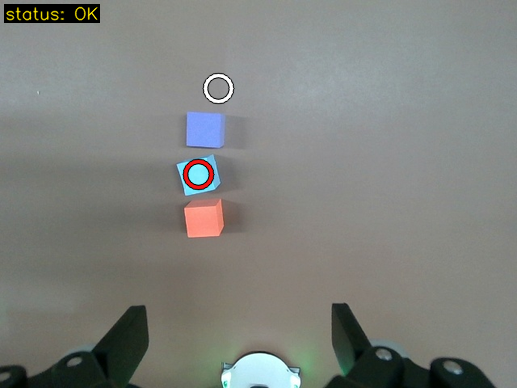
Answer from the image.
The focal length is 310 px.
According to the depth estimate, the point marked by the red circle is 57.4 centimeters from the camera.
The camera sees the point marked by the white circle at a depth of 59.4 centimeters.
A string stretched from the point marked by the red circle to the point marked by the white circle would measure 17.0 centimeters.
